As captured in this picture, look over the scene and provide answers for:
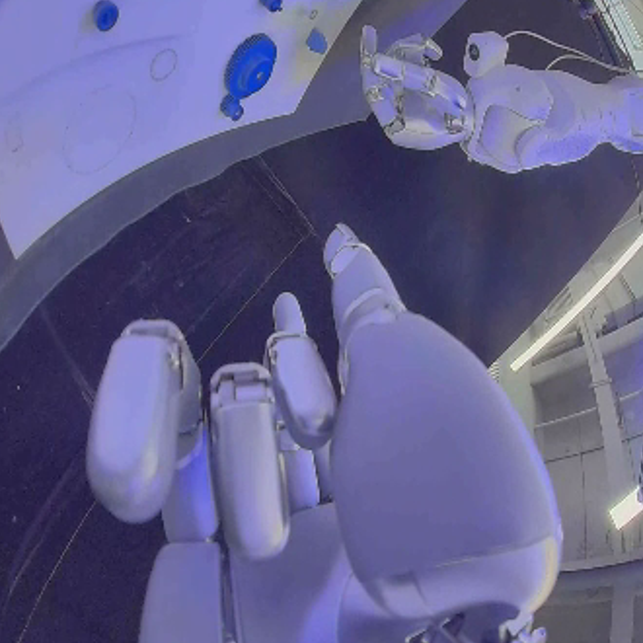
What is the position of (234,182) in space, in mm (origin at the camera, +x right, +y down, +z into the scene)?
(-292, -365, 811)

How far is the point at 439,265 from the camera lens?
1045mm

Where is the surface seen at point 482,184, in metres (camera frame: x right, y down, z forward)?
(0.611, -0.448, 0.856)

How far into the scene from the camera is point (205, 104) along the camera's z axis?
0.236 metres

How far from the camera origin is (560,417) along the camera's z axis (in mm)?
1984

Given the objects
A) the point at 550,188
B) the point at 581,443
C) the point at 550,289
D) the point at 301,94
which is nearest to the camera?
the point at 301,94

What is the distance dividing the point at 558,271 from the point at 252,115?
1.327m

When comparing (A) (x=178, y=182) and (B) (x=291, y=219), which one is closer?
(A) (x=178, y=182)

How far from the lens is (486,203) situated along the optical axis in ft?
2.902

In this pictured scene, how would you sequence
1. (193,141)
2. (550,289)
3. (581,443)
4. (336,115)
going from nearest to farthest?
1. (193,141)
2. (336,115)
3. (550,289)
4. (581,443)

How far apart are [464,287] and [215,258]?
1008 millimetres

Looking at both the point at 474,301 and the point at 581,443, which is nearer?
the point at 474,301

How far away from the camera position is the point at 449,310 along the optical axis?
3.697ft

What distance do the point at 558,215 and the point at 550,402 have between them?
92.96 inches

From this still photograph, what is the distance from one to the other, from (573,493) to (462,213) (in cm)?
258.7

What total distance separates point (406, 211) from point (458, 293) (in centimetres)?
39.2

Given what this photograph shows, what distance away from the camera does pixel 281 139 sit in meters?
0.449

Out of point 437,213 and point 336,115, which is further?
point 437,213

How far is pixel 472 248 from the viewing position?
38.43 inches

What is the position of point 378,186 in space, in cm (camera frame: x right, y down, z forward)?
(20.5, -41.0, 92.6)

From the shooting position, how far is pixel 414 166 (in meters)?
0.886

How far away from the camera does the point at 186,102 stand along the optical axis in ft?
0.692

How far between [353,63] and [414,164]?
57.7 centimetres
